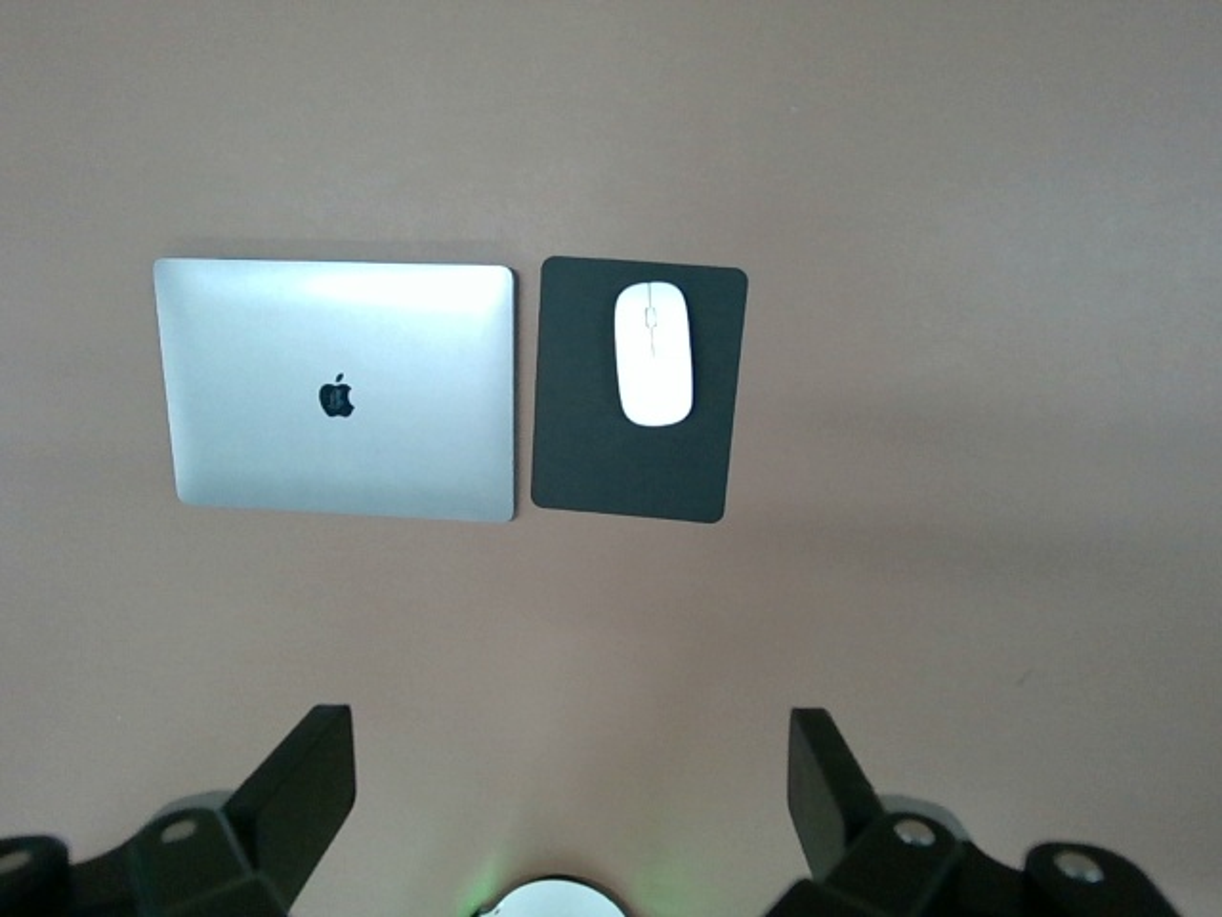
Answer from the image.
If each had a box made to fit it snugly and you swapped their boxes, which would not fit in its new box, the laptop or the mouse?
the laptop
Suppose the mouse and the laptop traded containers that were each made to measure. Which would end up not fitting, the mouse or the laptop?
the laptop
From the camera's view, can you rule out the mouse being to the left of the laptop?
yes
Tap the mouse on its right side, camera view. Does the mouse end up closer or farther, relative to the laptop?
closer
